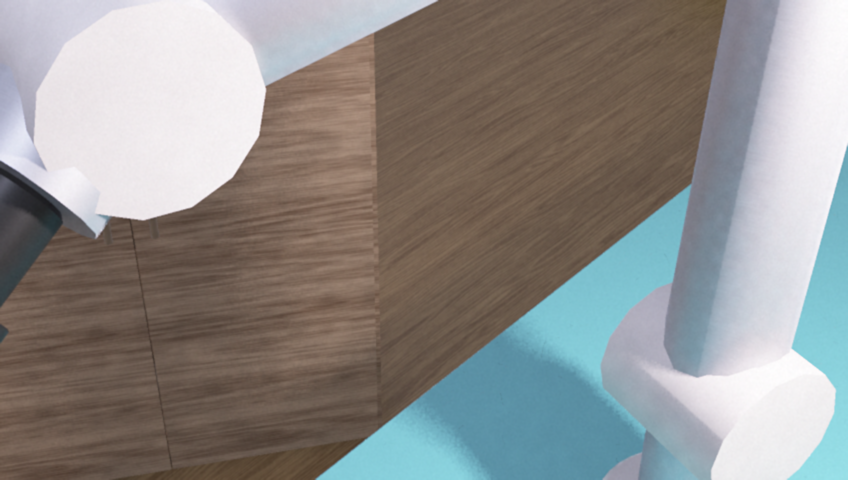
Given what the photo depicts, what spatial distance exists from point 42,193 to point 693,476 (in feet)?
1.495

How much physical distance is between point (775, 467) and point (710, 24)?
2.657 metres

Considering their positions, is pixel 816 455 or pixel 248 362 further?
pixel 248 362

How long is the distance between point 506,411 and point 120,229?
77.5cm

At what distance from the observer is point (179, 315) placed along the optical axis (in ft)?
5.379

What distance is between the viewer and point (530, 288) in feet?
7.210

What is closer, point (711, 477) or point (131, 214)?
point (131, 214)

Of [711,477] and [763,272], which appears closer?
[763,272]

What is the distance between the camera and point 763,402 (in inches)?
26.64

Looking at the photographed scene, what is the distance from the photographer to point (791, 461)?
2.403 ft

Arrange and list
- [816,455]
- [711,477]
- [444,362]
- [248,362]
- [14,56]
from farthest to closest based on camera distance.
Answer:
[444,362]
[248,362]
[816,455]
[711,477]
[14,56]

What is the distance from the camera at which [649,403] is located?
0.727 meters

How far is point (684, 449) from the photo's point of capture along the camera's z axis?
0.707 metres

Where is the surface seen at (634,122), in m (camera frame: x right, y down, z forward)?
(0.502, -0.280, 2.740)

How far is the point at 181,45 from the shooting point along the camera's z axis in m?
0.476

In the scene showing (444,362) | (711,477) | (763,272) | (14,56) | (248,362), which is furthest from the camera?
(444,362)

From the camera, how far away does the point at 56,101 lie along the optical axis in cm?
46.1

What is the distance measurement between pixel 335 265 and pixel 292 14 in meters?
1.173

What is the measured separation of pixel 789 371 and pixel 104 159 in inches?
16.58

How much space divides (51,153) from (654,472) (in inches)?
18.33

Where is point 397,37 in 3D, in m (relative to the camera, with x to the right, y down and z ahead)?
(-0.072, -0.551, 3.127)

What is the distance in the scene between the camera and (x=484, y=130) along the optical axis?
106.47 inches

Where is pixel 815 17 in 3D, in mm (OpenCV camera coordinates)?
(192, -109, 563)
